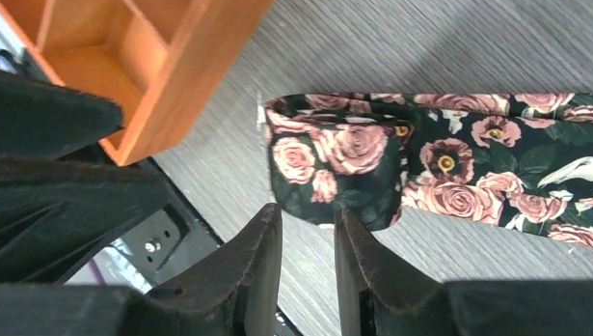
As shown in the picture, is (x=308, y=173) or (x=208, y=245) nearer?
(x=308, y=173)

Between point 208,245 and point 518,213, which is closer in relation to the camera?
point 518,213

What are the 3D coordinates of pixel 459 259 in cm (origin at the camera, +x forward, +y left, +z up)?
(20.4, -8.1, -4.5)

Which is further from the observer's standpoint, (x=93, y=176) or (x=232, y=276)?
(x=93, y=176)

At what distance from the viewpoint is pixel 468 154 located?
172mm

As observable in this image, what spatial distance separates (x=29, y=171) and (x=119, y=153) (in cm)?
13.3

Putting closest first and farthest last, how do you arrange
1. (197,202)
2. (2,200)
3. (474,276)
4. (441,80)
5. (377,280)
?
(377,280)
(2,200)
(441,80)
(474,276)
(197,202)

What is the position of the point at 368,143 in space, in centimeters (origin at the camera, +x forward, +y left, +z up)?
(16.0, -2.8, 1.0)

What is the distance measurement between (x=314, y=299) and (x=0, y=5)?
268 mm

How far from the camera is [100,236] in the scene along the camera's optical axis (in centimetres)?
14.2

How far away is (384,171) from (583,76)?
0.272 feet

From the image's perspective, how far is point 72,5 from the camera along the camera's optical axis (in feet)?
0.795

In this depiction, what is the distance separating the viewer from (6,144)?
6.24 inches

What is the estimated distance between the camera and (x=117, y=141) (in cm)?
25.0

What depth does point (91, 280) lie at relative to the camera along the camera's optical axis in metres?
0.395

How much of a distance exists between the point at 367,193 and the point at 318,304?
0.428 ft

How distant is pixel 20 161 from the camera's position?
0.385ft

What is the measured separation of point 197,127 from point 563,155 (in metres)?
0.206

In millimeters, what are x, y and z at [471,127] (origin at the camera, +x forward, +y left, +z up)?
(170, -73, 17)

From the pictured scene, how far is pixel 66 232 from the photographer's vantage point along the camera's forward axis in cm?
13.1

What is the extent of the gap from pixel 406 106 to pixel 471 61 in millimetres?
33

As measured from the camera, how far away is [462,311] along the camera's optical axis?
0.105 feet

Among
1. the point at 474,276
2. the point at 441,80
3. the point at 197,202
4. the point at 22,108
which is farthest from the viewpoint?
the point at 197,202
